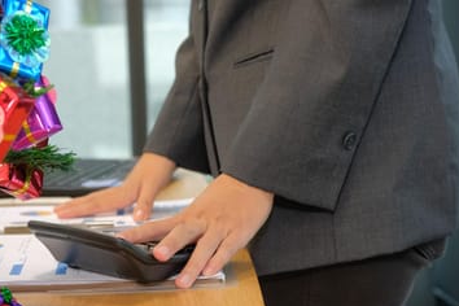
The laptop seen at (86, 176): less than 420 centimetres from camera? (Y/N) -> Y
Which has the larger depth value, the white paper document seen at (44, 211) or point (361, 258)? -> That would be the white paper document seen at (44, 211).
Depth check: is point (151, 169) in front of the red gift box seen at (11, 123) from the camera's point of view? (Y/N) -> N
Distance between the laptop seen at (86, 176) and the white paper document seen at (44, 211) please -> Just about 38.7 centimetres.
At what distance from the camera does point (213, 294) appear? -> It's roughly 151.3 centimetres from the lens.
